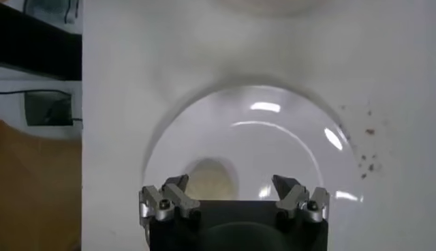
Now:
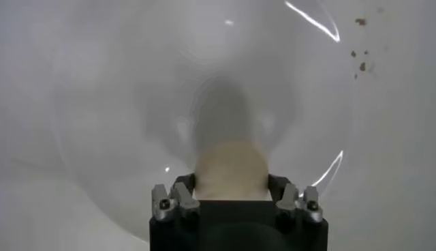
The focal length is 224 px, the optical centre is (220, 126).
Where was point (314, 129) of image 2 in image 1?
[329, 217]
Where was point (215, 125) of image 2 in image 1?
hidden
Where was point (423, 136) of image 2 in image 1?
[424, 227]
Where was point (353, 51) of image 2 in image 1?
[363, 155]
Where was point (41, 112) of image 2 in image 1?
[129, 194]
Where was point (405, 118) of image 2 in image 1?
[407, 210]
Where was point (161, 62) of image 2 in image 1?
[215, 162]
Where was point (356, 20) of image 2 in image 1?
[366, 130]
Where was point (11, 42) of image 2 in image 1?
[115, 145]
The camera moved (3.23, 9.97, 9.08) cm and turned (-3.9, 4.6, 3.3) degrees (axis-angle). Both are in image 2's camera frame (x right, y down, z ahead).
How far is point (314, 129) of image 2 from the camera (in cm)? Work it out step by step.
Match in image 1: (329, 217)
Lens distortion: small
Corrected for the turn = (329, 217) rotated by (3.9, -4.6, -3.3) degrees = (310, 191)
Parallax in y = 191 - 129 = 62 px
Pixels from centre = 191 - 126 = 65 px
Depth = (focal length * move down - pixels from centre * move ahead) / parallax = (224 * 9.97 - 65 * 9.08) / 62 = (2233.28 - 590.2) / 62 = 1643.08 / 62 = 26.5 cm
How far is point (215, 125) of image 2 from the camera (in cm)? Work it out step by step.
Match in image 1: hidden, so can't triangulate
Depth by eye ~ 24.8 cm
